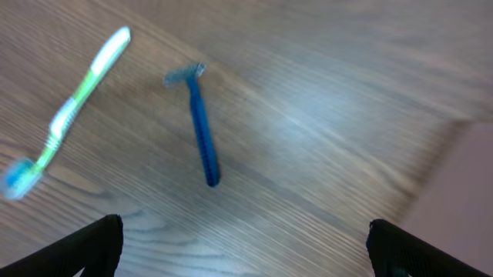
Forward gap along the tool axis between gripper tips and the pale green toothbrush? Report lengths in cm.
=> 12.3 centimeters
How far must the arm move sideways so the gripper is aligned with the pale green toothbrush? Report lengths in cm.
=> Left: 20.7 centimeters
